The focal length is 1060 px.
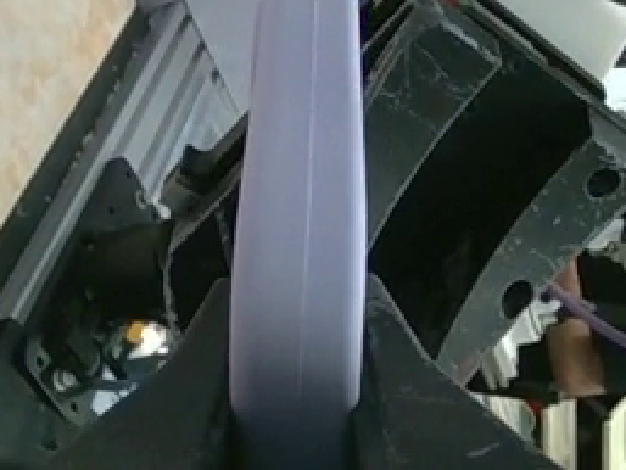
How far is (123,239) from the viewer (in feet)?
2.221

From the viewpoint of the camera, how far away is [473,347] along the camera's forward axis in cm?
24.5

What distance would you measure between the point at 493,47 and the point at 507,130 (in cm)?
2.6

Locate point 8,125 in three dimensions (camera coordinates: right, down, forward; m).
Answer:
(-0.189, -0.068, 0.648)

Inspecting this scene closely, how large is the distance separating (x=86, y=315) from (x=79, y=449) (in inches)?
23.22

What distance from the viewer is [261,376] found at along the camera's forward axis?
0.097 metres

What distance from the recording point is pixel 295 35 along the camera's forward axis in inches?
4.71

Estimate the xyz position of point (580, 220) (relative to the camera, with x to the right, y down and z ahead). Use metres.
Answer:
(0.061, -0.004, 0.242)

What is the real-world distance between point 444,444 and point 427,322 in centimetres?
15.8

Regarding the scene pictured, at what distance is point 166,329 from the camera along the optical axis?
67.3 cm

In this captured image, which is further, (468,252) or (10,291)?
(10,291)

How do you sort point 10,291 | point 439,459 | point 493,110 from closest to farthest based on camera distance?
point 439,459
point 493,110
point 10,291

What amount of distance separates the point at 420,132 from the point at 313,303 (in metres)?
0.131

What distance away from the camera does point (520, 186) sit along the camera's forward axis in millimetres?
242

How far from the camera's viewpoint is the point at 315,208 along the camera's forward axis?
10.4cm

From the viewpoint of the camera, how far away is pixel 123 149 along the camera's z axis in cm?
76.0

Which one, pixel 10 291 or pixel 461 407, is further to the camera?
pixel 10 291

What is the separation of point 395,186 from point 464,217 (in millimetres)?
30

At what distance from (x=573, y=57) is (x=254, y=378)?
0.172 metres

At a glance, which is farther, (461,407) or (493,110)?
(493,110)

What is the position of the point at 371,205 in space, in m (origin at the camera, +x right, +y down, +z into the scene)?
(0.013, -0.007, 0.229)

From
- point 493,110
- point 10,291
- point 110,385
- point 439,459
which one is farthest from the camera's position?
point 110,385

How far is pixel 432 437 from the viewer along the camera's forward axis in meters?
0.089
